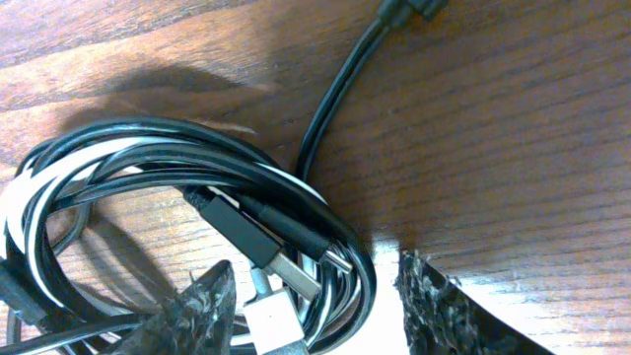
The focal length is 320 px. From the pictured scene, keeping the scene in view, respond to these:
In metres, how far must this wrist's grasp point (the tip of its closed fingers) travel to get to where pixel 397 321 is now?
0.031

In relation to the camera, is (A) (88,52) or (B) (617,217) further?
(A) (88,52)

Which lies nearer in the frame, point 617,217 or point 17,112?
point 617,217

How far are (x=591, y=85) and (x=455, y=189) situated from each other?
38 millimetres

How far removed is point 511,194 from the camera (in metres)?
0.083

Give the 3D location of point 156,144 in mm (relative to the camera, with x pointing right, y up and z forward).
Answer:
(-40, 8, 82)

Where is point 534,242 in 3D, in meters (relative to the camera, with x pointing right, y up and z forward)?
(0.060, -0.018, 0.085)

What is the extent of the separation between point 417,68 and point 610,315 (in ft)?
0.278

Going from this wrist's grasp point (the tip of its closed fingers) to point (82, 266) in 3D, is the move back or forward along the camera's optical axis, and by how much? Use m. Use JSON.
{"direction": "forward", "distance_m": 0.035}

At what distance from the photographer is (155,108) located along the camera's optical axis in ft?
0.327

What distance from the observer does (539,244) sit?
8.5 centimetres

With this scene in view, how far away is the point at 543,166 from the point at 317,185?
59 millimetres

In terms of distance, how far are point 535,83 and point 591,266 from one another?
5.1cm

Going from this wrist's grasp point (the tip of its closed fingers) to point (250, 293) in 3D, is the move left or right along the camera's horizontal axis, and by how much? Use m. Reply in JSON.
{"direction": "left", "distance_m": 0.022}

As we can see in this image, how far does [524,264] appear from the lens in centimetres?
8.8

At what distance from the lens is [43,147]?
0.095m

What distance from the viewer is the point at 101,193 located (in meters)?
0.089

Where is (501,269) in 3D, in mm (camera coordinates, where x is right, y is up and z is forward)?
(53, -26, 89)

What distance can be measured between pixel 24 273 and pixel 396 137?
11.8cm

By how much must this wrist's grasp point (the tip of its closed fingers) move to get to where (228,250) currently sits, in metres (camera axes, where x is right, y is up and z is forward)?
(-0.029, 0.009, 0.015)

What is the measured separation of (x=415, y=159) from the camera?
0.086 meters

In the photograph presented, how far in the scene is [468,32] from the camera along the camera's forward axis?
74 millimetres

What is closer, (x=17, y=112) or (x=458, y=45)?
(x=458, y=45)

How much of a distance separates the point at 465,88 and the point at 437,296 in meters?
0.050

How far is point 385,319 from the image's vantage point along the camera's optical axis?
4.07 inches
